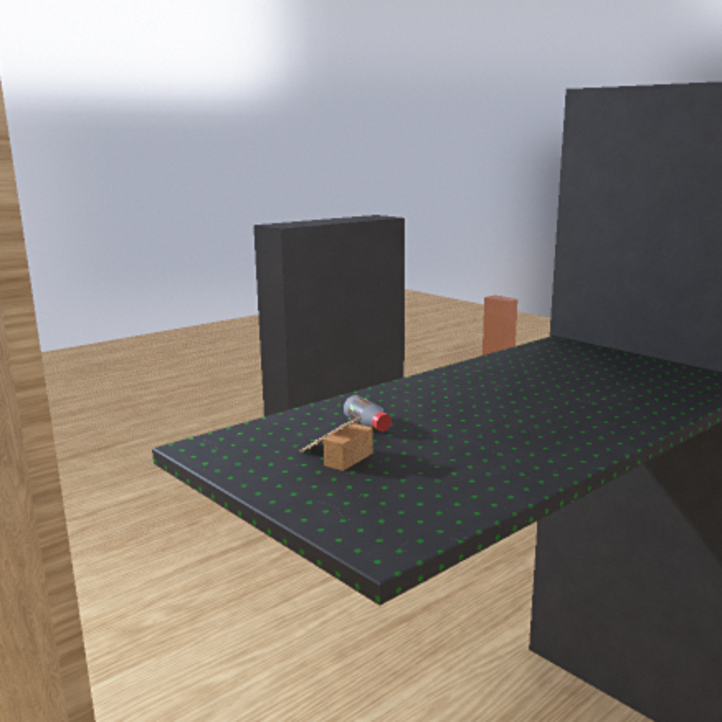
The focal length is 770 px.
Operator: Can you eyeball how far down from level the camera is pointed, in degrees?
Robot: 16
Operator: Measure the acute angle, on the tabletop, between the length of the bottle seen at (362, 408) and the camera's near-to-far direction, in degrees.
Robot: 31
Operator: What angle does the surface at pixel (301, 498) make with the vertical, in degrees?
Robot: 90
